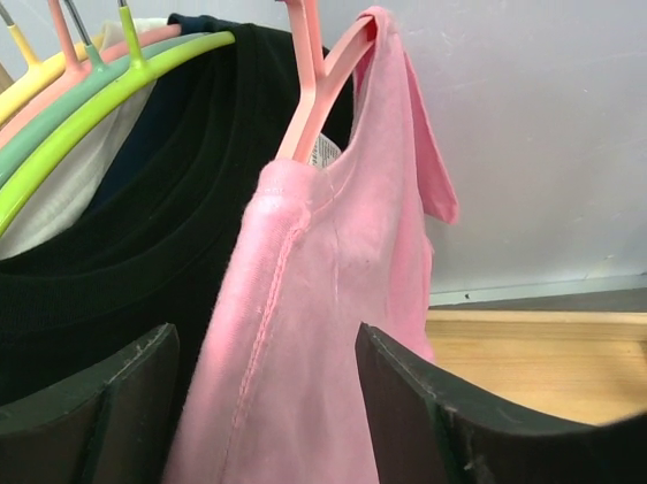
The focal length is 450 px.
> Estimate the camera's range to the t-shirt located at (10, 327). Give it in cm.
The camera is 14.4 cm from the t-shirt located at (10, 327).
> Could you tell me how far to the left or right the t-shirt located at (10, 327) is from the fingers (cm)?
Something like 8.2 cm to the left.
